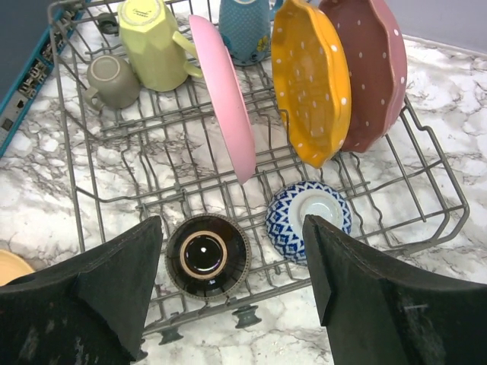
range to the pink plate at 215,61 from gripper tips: 17.5 centimetres
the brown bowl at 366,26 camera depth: 30.3 centimetres
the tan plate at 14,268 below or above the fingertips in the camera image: below
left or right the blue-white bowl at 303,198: right
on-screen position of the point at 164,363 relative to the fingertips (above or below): below
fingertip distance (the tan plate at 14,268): 39.1 centimetres
